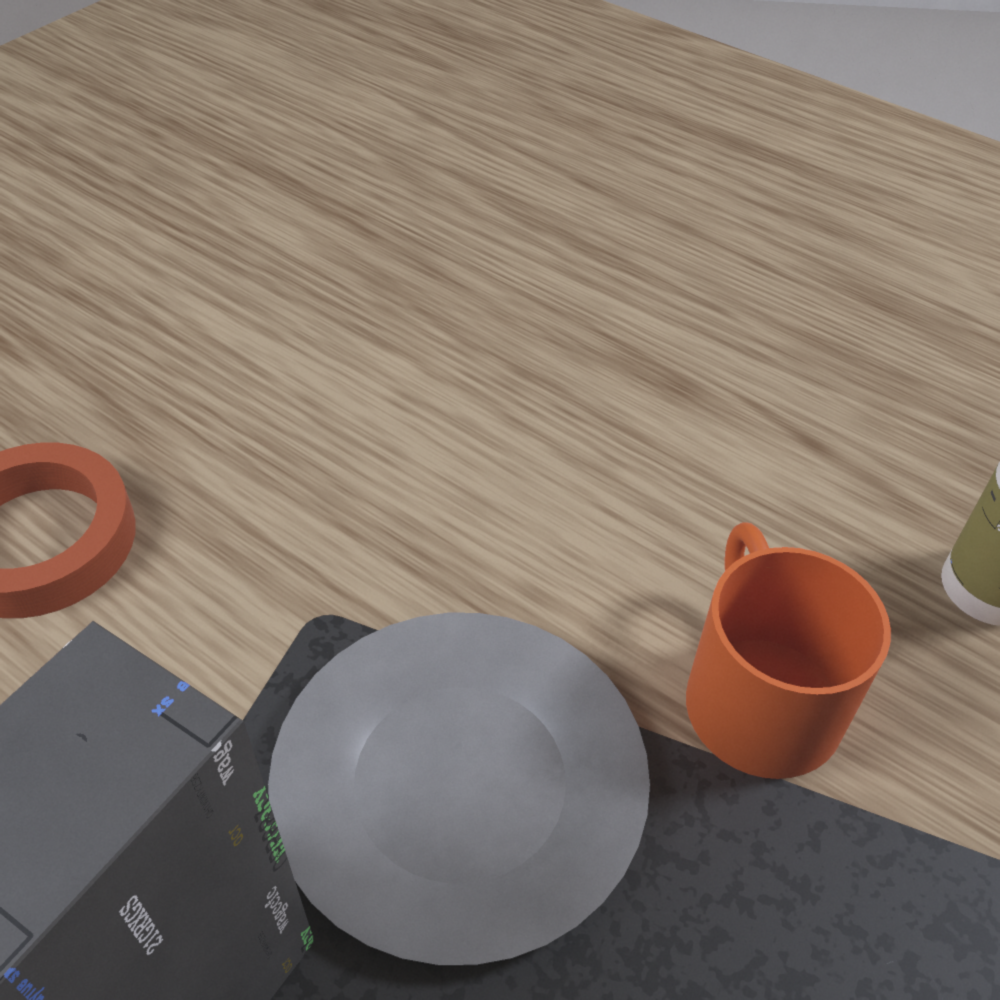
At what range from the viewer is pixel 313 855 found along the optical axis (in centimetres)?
49.0

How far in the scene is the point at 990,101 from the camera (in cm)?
254.5

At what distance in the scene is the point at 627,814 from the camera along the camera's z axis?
1.657 ft

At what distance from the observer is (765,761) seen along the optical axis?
1.710ft

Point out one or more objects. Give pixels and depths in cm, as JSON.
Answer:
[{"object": "plate", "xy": [459, 788], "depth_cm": 52.2}]

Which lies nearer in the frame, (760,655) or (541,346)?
(760,655)

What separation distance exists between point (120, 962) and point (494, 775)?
8.89 inches

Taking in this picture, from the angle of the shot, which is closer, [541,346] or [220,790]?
[220,790]

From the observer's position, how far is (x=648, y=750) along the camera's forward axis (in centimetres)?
54.1

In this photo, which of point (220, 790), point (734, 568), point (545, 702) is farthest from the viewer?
point (545, 702)

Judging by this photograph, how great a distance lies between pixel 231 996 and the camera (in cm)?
42.2

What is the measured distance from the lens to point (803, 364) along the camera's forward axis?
0.727 meters

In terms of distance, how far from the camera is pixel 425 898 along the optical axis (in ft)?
1.584

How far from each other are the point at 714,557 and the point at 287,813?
10.74 inches

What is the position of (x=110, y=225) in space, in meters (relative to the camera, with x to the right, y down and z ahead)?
(-0.288, -0.203, 0.811)

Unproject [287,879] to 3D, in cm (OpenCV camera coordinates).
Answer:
(-8.1, 14.5, 41.7)

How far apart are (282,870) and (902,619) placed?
36.1 centimetres

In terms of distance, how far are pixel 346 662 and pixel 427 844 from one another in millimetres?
102
